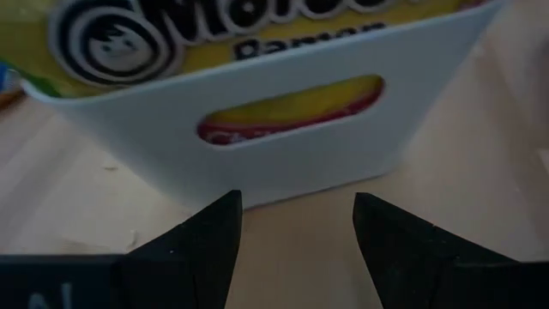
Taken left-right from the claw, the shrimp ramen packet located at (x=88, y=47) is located 4 cm to the left.
